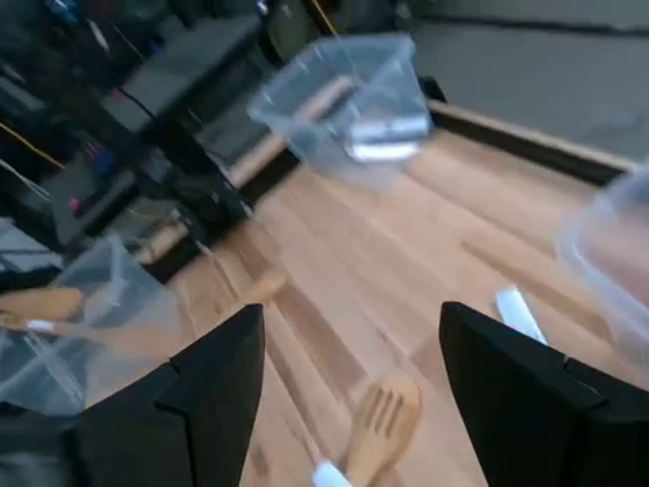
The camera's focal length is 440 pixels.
Tell me whether the wooden spoon seen at [388, 411] is left or right of the end effector. Reply in plain English.
Confirmed: right.
How much does the wrist need to advance for the fingertips to be even with the wooden spoon seen at [388, 411]? Reply in plain English.
That'd be 9.7 in.
